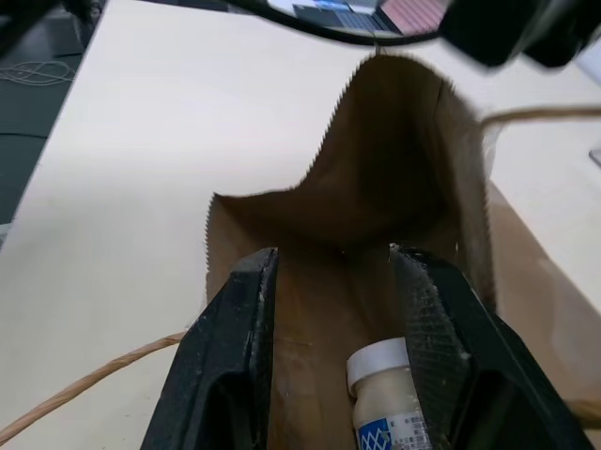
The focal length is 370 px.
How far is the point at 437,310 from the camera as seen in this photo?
6.8cm

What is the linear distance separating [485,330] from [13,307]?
0.25 m

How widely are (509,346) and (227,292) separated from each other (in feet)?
0.17

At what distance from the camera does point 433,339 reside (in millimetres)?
69

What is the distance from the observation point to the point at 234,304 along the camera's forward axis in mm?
69

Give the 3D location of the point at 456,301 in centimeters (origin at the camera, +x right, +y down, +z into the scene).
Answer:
(2.9, 1.4, 6.7)

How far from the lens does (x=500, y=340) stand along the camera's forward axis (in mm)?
61

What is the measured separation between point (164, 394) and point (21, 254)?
0.23m

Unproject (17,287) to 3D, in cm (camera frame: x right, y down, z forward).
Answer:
(-16.7, 3.7, 21.9)

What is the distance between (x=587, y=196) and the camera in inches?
16.62

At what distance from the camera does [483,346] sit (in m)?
0.06

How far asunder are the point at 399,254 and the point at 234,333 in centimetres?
4.6

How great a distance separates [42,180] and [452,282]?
1.003 feet

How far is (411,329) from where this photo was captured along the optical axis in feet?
0.27

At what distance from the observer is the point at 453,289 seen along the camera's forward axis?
0.07 meters

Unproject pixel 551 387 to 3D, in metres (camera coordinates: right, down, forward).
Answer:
(0.041, 0.026, 0.058)

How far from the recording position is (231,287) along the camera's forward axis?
0.07m
